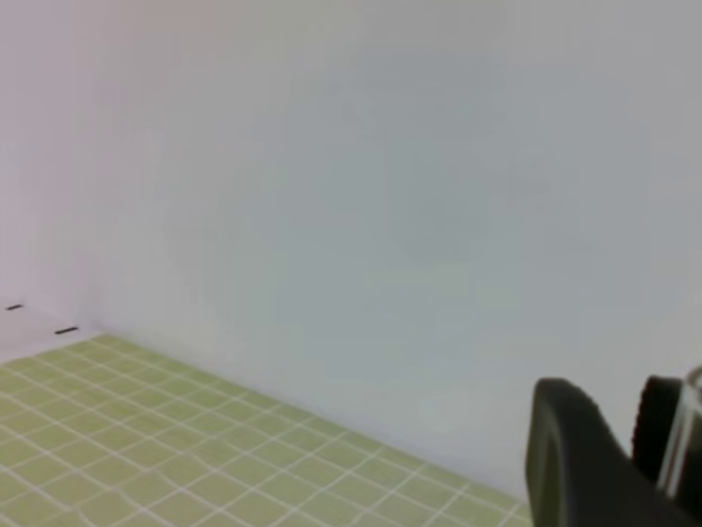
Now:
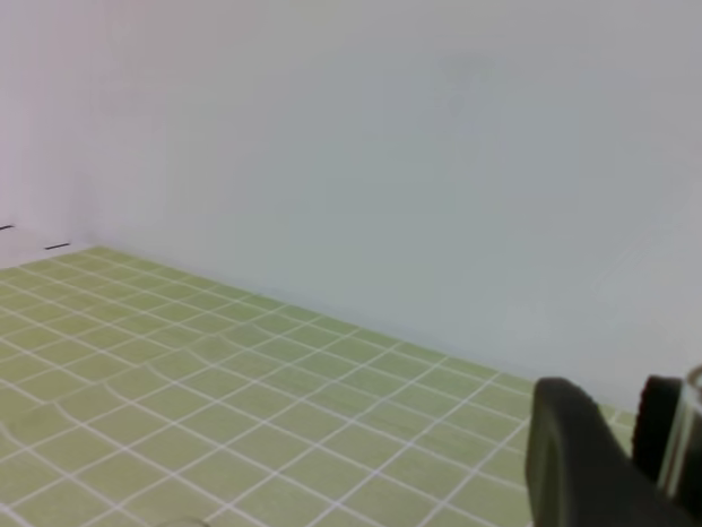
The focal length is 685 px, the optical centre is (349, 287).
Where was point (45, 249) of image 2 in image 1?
[55, 333]
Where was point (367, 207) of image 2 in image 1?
[357, 324]
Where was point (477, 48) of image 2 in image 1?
[455, 204]
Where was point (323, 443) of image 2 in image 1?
out of view
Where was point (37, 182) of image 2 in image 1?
[50, 269]
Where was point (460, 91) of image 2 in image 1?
[440, 237]
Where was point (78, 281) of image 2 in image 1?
[89, 373]
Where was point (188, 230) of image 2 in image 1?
[191, 327]
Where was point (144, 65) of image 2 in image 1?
[159, 179]
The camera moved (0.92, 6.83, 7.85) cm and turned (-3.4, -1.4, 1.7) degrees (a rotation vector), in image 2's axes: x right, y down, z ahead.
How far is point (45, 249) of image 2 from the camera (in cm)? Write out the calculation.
Same point in image 1: (55, 333)
Lens distortion: small
Without the rotation = (55, 333) rotated by (3.4, 1.4, -1.7) degrees = (76, 300)
Parallax in y = 300 − 249 = 51 px
Pixels from centre = 300 − 287 = 13 px
Depth = (focal length × move down − pixels from centre × move ahead) / parallax = (685 × 6.83 − 13 × 7.85) / 51 = (4678.55 − 102.05) / 51 = 4576.5 / 51 = 89.7 cm
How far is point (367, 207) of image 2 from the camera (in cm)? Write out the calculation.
Same point in image 1: (357, 324)
Lens distortion: small
Without the rotation = (357, 324) rotated by (3.4, 1.4, -1.7) degrees = (374, 283)
Parallax in y = 283 − 207 = 76 px
Pixels from centre = 283 − 287 = -4 px
Depth = (focal length × move down − pixels from centre × move ahead) / parallax = (685 × 6.83 − (-4) × 7.85) / 76 = (4678.55 − (-31.4)) / 76 = 4709.95 / 76 = 62.0 cm
